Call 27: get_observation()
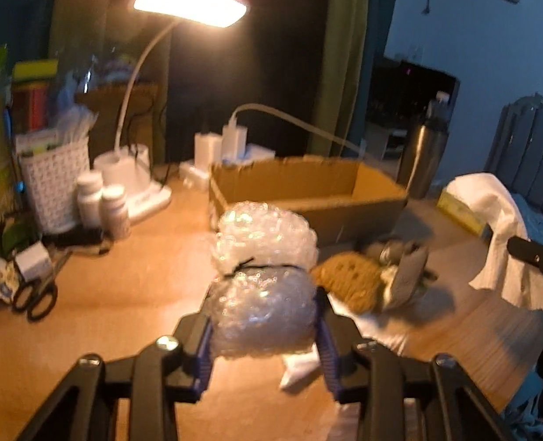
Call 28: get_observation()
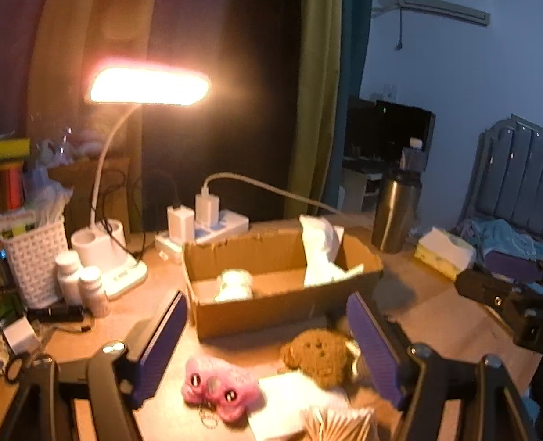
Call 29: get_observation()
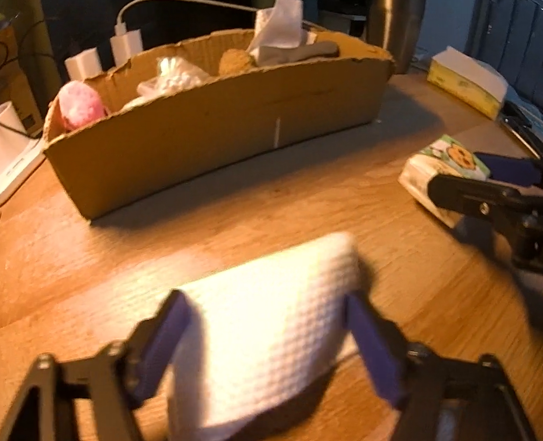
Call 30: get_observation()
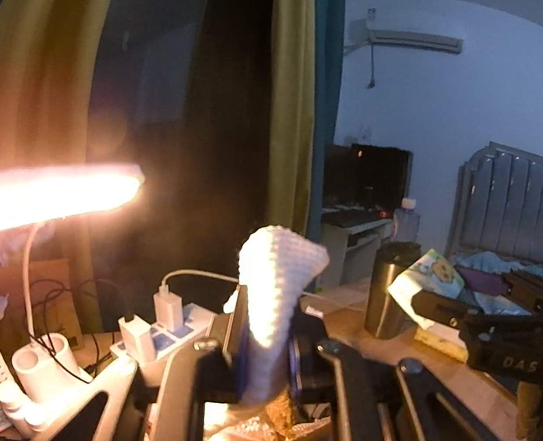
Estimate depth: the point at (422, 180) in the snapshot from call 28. 1.909 m
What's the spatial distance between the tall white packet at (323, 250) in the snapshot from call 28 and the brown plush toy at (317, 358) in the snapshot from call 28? 0.175 m
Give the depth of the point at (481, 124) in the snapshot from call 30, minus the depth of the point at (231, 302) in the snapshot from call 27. 1.409 m
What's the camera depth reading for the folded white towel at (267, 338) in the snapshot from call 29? 0.097 m
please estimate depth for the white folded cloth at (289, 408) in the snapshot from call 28 0.209 m
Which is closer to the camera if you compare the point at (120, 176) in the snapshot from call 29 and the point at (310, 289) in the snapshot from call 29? the point at (310, 289) in the snapshot from call 29
